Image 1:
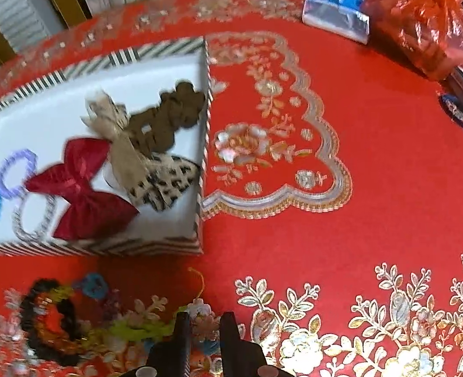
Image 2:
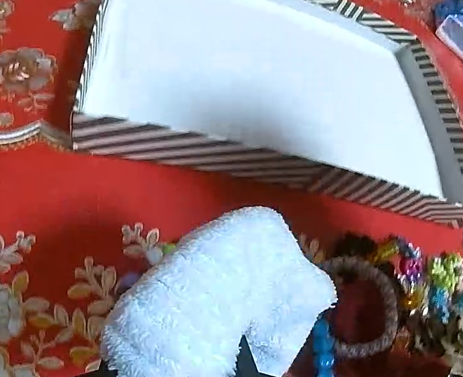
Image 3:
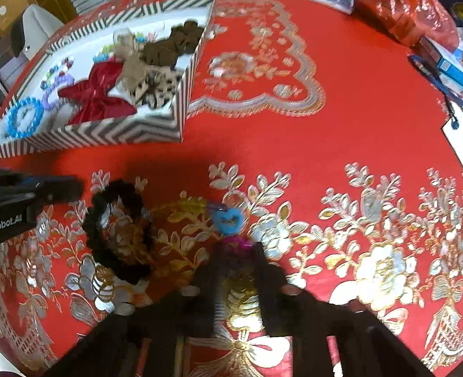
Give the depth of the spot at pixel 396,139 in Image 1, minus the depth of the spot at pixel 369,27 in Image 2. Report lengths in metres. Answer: -0.160 m
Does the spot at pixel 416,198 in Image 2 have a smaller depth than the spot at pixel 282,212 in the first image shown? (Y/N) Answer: N
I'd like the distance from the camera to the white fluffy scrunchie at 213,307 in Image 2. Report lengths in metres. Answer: roughly 0.089 m
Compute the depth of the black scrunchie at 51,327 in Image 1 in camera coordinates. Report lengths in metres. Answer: roughly 0.148 m
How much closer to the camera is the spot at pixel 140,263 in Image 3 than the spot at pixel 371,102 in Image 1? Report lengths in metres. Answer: 0.128 m
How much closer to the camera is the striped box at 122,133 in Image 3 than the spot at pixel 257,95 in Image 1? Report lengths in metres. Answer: 0.117 m
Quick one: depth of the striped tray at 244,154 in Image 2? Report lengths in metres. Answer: roughly 0.219 m
